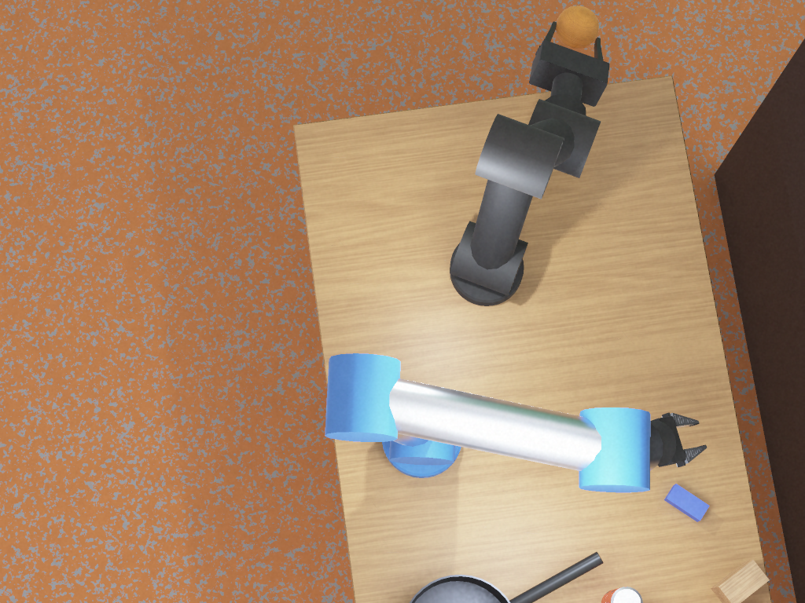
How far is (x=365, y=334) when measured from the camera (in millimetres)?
2746

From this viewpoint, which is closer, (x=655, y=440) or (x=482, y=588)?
(x=655, y=440)

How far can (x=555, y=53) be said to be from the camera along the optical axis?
2.636 meters

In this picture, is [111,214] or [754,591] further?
[111,214]

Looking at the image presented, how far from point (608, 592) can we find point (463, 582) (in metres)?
0.250

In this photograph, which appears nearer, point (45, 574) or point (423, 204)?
point (423, 204)

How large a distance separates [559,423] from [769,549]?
1295 mm

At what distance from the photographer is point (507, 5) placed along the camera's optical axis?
12.111 feet

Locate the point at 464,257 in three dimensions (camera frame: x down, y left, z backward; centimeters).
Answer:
(-7.7, -10.8, -263.8)

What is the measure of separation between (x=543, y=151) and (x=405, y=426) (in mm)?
467

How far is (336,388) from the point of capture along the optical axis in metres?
2.265

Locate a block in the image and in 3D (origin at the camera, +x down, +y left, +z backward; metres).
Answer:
(740, 582), at (0.478, -0.573, -2.582)

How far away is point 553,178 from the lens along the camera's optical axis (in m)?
2.812

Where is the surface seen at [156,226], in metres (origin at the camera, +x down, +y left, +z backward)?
(-0.176, 0.576, -3.566)

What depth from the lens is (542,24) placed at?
3680 millimetres

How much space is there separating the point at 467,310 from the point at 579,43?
52.0 cm

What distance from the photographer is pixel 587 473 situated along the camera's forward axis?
231.4 cm

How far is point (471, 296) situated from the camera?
107.32 inches
